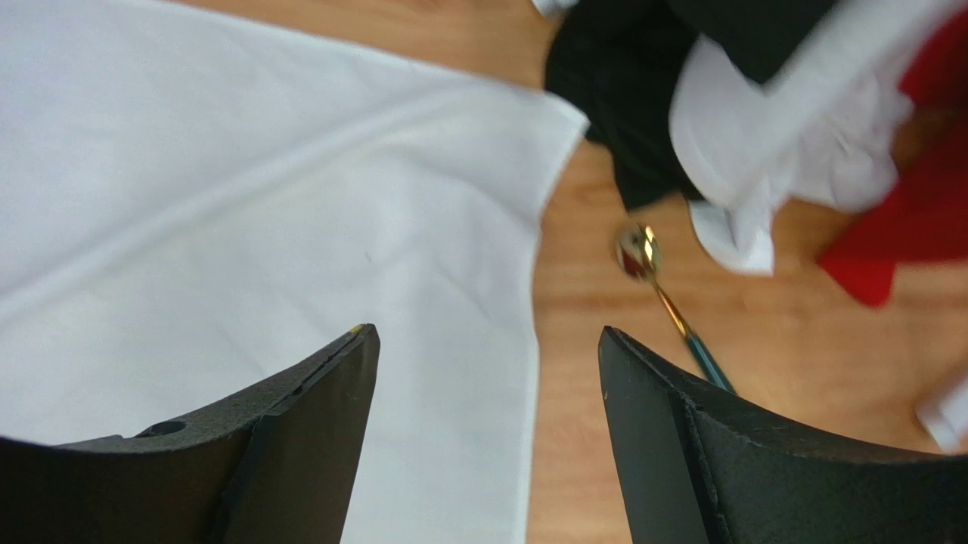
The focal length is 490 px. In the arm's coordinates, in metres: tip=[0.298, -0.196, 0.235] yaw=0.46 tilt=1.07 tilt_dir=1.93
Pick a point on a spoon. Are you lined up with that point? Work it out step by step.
Spoon: pixel (637, 244)
Spot straight below the gripper: (434, 357)
Offset right in the picture ≈ 0.169 m
Offset up in the picture ≈ 0.098 m
Picture right, in the arm's axes = (cos(yaw), sin(yaw)) = (cos(0.46), sin(0.46)) = (0.896, 0.444)
Picture up, in the arm's axes = (-sin(yaw), cos(yaw)) = (-0.444, 0.896)
Move = offset right * picture right + offset up * picture up = 0.169 * (0.896, 0.444) + 0.098 * (-0.444, 0.896) = (0.108, 0.163) m
New position = tip + move = (0.298, -0.196) + (0.108, 0.163) = (0.406, -0.033) m
Distance to move = sqrt(0.108^2 + 0.163^2) = 0.196 m
Lined up (within 0.02 m)? 0.196 >= 0.02, so no
